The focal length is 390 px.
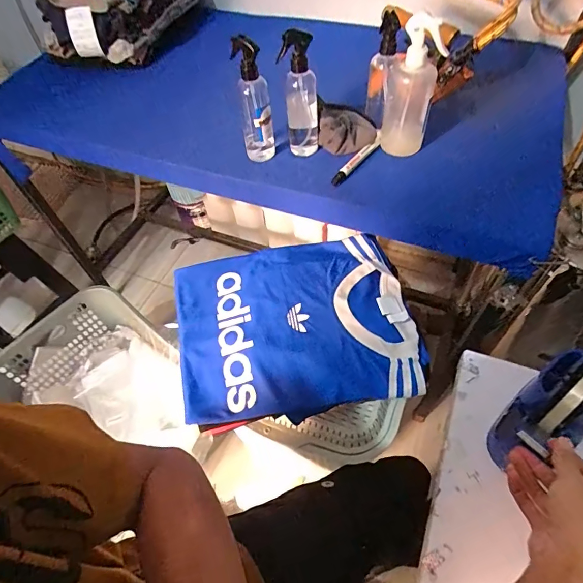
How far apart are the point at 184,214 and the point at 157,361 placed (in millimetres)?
654

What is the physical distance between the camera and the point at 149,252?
167.5cm

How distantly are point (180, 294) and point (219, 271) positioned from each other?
0.251ft

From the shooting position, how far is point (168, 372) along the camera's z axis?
1304 mm

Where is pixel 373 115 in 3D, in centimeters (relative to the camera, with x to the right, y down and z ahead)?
(15.6, -33.6, 74.6)

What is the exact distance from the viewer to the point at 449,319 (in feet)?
4.088

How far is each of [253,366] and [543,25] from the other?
882 millimetres

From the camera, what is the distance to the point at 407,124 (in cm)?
65.9

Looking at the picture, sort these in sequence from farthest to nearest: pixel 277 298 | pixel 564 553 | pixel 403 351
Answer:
1. pixel 277 298
2. pixel 403 351
3. pixel 564 553

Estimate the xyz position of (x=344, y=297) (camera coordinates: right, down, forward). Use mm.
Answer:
(82, 10, 607)

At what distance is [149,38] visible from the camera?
36.11 inches

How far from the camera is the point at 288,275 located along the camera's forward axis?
654mm

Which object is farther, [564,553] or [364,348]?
[364,348]

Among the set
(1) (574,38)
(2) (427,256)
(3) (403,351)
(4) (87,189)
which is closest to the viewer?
(3) (403,351)

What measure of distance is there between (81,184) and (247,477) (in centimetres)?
175.3

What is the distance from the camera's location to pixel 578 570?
0.888ft

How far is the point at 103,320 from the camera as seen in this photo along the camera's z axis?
1.223 metres

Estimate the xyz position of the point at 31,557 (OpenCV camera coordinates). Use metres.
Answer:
(-0.141, 0.145, 0.211)

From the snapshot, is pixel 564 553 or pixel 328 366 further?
pixel 328 366

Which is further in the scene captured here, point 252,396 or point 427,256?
point 427,256

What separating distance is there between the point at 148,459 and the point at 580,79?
3.864 feet

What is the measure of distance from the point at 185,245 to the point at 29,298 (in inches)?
26.14

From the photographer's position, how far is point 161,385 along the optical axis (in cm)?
129.9
